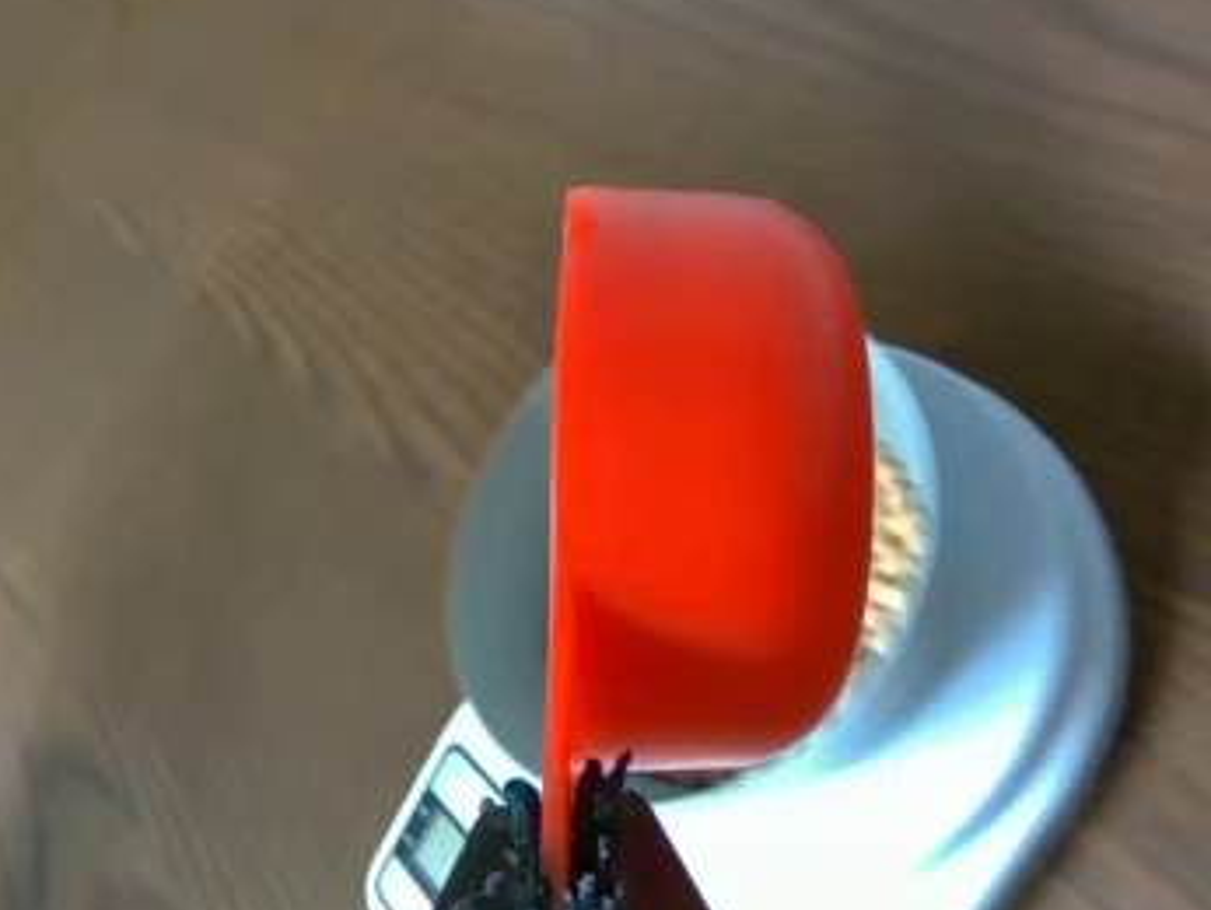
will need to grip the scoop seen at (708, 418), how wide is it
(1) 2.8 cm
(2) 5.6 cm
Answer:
1
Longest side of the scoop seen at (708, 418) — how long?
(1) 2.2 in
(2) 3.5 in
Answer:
1
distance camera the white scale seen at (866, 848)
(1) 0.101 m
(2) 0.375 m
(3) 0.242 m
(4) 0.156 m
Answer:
3
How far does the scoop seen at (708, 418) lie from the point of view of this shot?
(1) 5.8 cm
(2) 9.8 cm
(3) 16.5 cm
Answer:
2
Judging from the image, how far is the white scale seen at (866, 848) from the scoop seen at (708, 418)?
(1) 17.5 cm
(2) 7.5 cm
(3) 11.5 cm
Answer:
1
